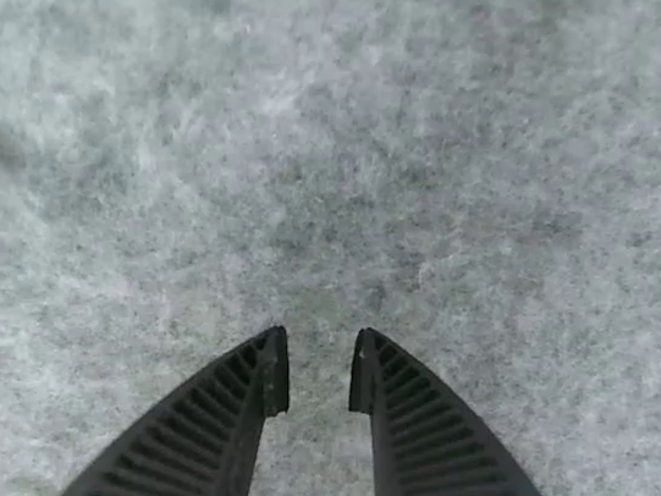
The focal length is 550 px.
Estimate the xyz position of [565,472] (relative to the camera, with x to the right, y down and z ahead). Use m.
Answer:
(0.063, 0.060, 0.147)

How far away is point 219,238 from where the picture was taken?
135mm

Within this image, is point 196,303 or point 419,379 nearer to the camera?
point 419,379

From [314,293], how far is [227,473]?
0.059 m

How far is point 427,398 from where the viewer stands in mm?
106

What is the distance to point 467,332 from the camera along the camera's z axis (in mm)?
142

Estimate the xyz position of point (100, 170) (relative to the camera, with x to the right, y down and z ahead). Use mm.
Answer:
(-55, -18, 132)

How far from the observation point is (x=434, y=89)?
0.445ft

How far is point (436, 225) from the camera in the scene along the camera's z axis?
0.139m

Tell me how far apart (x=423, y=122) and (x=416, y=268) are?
36 mm

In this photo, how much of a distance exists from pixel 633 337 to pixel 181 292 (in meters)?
0.118

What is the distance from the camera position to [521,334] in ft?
0.469

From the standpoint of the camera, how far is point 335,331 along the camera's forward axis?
0.140 m

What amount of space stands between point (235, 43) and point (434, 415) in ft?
0.310

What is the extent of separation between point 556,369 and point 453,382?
2.7 cm

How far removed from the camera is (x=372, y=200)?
13.7cm

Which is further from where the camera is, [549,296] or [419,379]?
[549,296]

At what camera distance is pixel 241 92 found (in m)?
0.133

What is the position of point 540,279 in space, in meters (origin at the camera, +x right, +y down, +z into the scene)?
(0.054, 0.008, 0.142)

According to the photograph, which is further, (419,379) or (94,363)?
(94,363)

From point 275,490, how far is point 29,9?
0.429 ft
